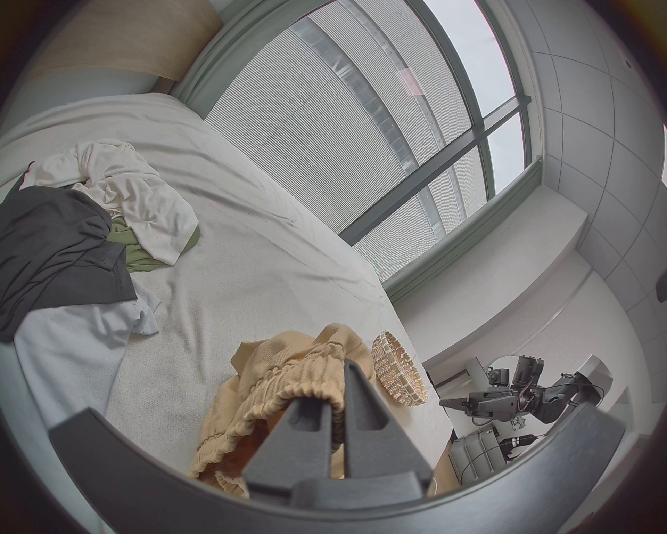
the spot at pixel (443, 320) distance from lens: 1.70m.
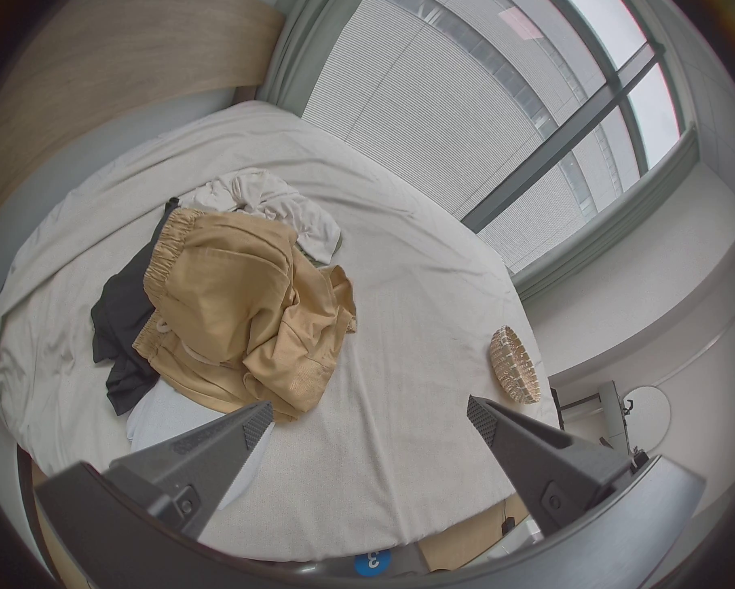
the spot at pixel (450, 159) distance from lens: 1.13m.
